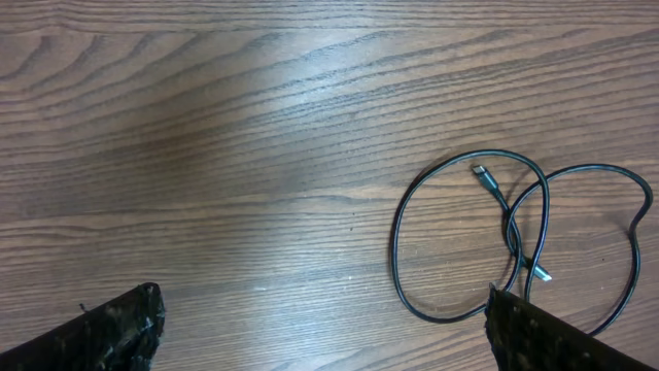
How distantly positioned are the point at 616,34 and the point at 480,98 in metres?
0.14

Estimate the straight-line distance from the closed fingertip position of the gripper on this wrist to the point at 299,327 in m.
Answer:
0.23

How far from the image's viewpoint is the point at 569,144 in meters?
0.31

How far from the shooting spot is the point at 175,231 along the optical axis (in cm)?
26.3

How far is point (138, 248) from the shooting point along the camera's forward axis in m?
0.26

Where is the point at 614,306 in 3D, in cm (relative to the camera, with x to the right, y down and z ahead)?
(32.2, 13.6, 37.5)

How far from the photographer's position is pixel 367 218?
0.953ft

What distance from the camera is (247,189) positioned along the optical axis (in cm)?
26.5

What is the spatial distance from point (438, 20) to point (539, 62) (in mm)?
100

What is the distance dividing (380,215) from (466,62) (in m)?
0.14

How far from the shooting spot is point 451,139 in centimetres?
28.6

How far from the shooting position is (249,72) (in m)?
0.24

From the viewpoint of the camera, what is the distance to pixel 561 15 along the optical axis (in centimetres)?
27.6

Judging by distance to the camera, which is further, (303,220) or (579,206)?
(579,206)

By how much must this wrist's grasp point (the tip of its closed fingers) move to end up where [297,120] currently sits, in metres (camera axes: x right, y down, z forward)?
(-0.025, -0.085, 0.163)

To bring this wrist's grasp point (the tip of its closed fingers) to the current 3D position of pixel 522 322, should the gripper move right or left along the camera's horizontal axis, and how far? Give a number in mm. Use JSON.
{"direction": "right", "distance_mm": 47}

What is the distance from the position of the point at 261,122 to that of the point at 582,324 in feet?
1.35

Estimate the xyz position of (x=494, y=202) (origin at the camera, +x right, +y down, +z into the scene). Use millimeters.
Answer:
(153, 15, 310)

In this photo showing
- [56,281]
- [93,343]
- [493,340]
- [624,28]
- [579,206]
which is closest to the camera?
[93,343]

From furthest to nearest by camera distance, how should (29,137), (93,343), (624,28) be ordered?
(624,28) > (29,137) > (93,343)

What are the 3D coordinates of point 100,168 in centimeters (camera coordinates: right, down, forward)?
(-16.7, -1.3, 24.1)

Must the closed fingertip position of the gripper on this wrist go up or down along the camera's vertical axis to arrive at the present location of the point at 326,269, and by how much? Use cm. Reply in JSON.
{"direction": "down", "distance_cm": 4.0}

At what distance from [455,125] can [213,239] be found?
8.75 inches

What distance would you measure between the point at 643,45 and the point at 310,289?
36.9 cm

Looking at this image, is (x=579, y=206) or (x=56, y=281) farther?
(x=579, y=206)

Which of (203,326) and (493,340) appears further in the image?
(203,326)

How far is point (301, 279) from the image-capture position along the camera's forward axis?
0.964 feet
